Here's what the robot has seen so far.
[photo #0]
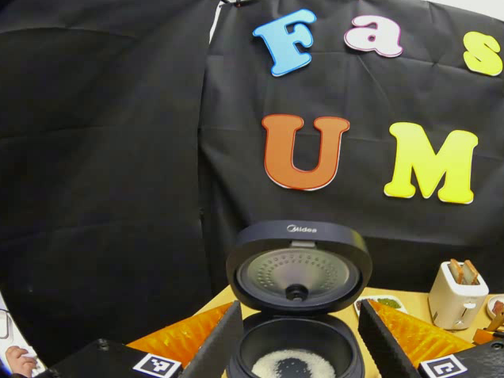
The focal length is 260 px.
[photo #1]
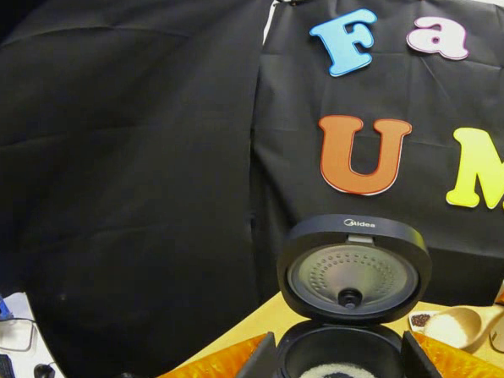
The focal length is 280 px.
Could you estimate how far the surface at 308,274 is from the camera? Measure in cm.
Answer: 38.0cm
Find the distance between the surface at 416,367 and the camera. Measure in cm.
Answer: 8.4cm
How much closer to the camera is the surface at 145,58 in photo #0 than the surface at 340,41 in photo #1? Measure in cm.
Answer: 13.0cm
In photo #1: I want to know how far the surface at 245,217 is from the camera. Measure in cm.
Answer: 105.5cm
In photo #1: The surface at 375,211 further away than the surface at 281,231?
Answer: No
